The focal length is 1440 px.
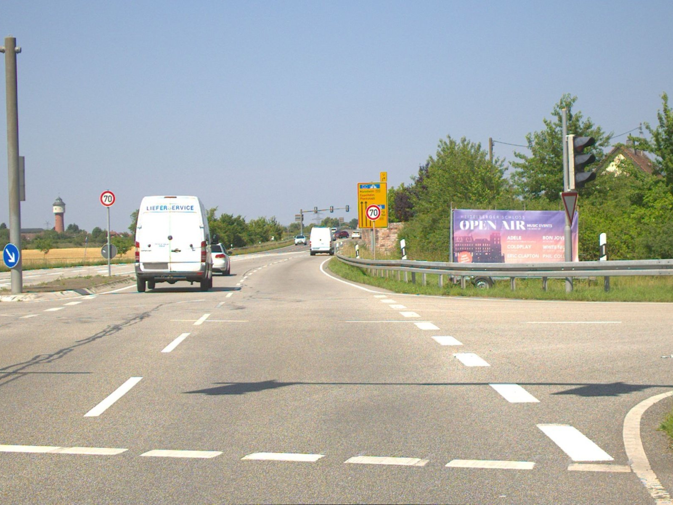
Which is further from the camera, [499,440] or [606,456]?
[499,440]

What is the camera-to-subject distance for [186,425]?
11.0 m

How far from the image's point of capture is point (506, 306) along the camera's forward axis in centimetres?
2681

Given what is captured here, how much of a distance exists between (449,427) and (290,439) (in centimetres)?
128

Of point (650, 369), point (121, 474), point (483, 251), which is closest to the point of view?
point (121, 474)

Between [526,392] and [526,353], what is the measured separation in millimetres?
4075

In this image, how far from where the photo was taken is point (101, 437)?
34.2 feet

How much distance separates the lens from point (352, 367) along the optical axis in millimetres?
15259

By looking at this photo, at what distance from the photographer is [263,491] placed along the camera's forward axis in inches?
325

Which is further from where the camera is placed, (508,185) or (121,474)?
(508,185)

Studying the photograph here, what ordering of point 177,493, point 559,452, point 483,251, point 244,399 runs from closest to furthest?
point 177,493 → point 559,452 → point 244,399 → point 483,251

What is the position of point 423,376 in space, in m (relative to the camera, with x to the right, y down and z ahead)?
(0.87, 1.23, 14.40)

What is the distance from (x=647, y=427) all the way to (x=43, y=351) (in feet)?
30.9

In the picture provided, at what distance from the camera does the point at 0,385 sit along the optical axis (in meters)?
14.3

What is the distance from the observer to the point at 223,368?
1540 centimetres

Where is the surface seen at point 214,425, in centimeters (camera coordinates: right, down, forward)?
(-93, 132, 1105)

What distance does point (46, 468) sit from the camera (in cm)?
911

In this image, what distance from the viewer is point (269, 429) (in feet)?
35.2

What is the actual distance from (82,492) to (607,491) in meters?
3.03

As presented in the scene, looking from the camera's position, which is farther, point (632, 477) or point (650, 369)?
point (650, 369)

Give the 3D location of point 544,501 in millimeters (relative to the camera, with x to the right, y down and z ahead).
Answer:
(1143, 1354, 7905)

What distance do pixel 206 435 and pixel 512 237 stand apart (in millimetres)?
28417

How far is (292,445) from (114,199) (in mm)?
45361
